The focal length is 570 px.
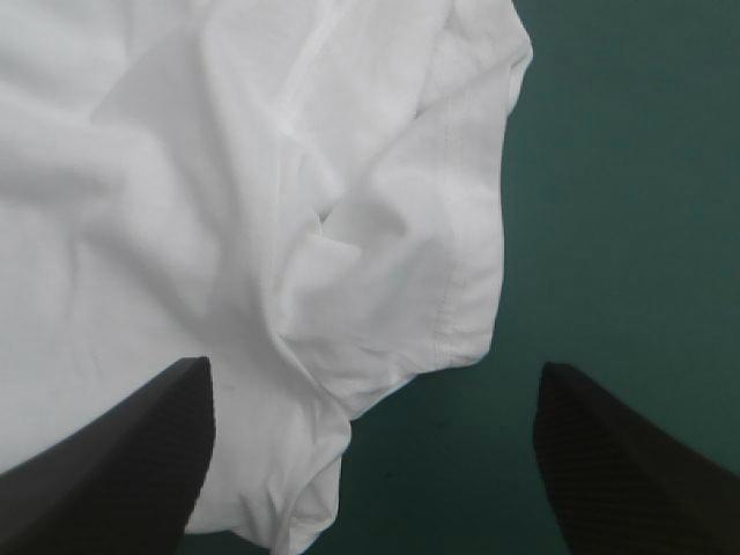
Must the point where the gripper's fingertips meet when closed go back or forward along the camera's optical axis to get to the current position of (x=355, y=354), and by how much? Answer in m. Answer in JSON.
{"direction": "forward", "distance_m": 0.107}

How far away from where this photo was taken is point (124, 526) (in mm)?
83

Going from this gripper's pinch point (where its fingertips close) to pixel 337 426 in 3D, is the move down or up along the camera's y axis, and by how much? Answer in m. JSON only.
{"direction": "down", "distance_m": 0.040}

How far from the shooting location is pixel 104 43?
24.0 centimetres

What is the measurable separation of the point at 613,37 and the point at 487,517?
20.5 centimetres

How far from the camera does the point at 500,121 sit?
226 mm

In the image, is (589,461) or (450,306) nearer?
(589,461)

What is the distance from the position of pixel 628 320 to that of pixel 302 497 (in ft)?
0.502

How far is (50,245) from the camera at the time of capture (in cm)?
24.1

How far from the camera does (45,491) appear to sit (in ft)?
0.234

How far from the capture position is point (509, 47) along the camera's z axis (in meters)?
0.233

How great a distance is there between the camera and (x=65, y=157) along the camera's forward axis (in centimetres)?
23.9

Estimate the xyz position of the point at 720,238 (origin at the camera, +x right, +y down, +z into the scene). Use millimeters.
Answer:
(144, -5, 235)

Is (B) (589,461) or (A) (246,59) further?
(A) (246,59)

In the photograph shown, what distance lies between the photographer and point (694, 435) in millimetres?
238

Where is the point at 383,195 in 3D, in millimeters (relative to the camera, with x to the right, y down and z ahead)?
(6, -21, 224)

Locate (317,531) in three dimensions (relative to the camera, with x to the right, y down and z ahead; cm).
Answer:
(-2.1, 11.7, 24.0)

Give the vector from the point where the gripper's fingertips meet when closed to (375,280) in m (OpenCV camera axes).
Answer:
(0.001, -0.020, 0.103)

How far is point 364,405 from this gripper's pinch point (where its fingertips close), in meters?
0.118

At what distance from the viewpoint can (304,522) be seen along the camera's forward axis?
239 mm

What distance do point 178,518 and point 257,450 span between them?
133 mm

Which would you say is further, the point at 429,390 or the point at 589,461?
the point at 429,390

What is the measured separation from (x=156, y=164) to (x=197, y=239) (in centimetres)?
3.5

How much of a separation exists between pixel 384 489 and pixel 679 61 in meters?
0.214

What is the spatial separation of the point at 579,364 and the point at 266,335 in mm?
130
